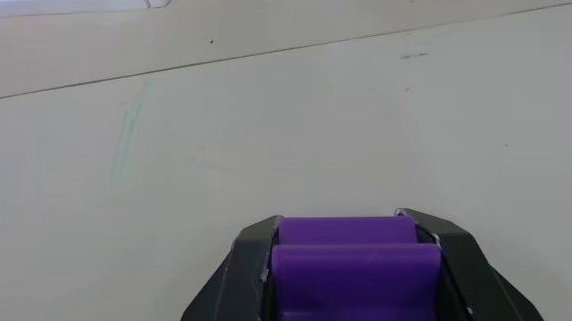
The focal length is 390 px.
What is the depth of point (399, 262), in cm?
6.7
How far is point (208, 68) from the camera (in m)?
0.172
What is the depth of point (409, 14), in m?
0.185
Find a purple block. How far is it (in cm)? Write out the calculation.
Location: (357, 318)
Endpoints: (279, 312), (433, 309)
Size in pixels = √((433 − 279)² + (312 − 309)²) = 154 px
Physical size ≈ 2.8 cm
Depth = focal length × physical size / size in pixels = 390 × 2.8 / 154 = 7.1 cm
